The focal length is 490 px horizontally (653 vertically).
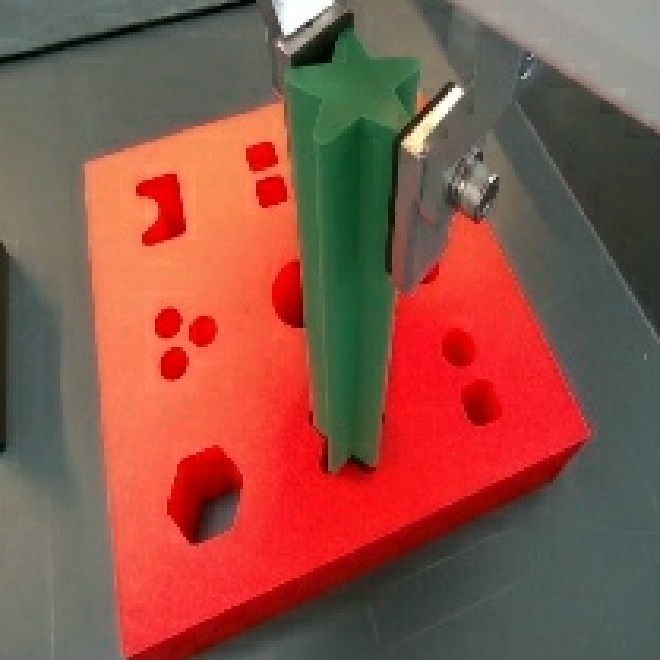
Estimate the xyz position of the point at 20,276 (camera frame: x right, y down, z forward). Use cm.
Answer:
(-21.4, -2.8, 34.2)

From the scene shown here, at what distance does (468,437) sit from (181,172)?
0.693 feet

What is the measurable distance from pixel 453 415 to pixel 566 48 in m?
0.191

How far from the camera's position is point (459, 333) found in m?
0.268

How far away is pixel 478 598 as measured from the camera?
0.850 ft

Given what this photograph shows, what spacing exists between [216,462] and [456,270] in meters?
0.154

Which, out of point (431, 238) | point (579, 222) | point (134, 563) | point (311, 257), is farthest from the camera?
point (579, 222)

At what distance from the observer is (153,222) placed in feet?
0.974

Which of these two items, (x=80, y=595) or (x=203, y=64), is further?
(x=203, y=64)

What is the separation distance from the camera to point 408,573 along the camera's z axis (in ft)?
0.867

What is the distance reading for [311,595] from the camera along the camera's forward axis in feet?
0.814

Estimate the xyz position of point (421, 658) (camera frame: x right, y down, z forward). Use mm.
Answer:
(46, 124, 248)

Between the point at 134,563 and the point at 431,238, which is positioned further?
the point at 134,563

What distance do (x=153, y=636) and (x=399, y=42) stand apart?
1.314 ft

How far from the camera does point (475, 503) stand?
0.812ft

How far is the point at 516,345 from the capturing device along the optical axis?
26.2 cm

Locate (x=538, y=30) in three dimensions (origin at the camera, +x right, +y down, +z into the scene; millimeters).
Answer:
(30, -32, 69)

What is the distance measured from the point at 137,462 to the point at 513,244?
0.880 ft

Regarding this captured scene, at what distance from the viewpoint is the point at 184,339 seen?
264mm

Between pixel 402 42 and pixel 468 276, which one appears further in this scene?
pixel 402 42

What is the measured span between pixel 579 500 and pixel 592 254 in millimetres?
141

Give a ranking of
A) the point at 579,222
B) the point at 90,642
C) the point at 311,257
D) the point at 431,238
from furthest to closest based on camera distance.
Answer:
1. the point at 579,222
2. the point at 90,642
3. the point at 311,257
4. the point at 431,238

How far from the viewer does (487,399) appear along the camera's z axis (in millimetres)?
259
